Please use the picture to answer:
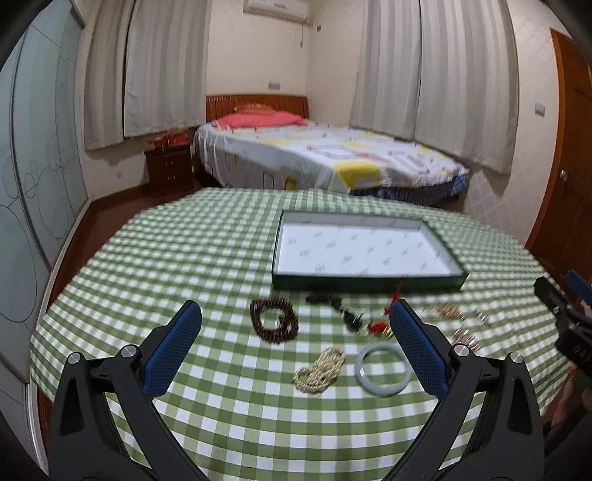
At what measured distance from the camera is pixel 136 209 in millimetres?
1696

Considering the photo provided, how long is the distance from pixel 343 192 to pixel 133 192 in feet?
7.648

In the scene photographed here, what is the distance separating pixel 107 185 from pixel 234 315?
2.563 m

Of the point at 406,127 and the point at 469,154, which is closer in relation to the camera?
the point at 469,154

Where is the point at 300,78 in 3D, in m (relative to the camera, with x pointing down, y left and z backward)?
(-2.166, -0.058, -2.532)

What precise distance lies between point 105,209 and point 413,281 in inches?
101.01

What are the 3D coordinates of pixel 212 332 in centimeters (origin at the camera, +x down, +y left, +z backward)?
(11.8, 10.6, -25.6)

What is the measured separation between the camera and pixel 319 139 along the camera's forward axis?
4.083ft

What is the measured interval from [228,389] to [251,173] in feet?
3.637

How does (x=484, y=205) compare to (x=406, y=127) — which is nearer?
(x=484, y=205)

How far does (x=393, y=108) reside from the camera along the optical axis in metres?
1.693

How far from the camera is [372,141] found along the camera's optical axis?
1474 millimetres

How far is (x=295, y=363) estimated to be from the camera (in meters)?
0.229

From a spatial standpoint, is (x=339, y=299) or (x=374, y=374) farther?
(x=339, y=299)

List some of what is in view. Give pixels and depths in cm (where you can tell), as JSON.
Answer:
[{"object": "glass wardrobe", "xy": [37, 184]}, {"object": "dark red bead bracelet", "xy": [274, 323]}, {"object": "pale jade bangle", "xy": [383, 373]}, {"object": "dark pendant", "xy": [347, 318], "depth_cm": 27.8}, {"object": "pearl strand", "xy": [323, 367]}, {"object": "white patterned liner", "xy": [366, 251], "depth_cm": 42.2}]

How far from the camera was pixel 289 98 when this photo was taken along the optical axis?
8.435ft

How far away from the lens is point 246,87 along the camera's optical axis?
2.241m

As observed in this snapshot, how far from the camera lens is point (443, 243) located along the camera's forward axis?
1.299 ft
